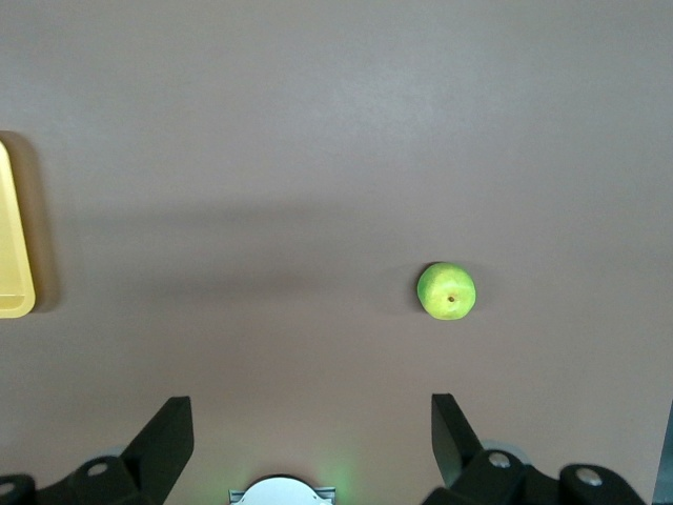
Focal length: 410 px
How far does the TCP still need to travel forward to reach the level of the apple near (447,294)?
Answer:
15.7 inches
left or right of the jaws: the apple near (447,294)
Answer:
Right
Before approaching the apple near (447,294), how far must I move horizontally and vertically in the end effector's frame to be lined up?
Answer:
Right 6.5 inches, then down 1.7 inches
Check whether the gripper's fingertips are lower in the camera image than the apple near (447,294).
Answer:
Yes
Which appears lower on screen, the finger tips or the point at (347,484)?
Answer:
The point at (347,484)
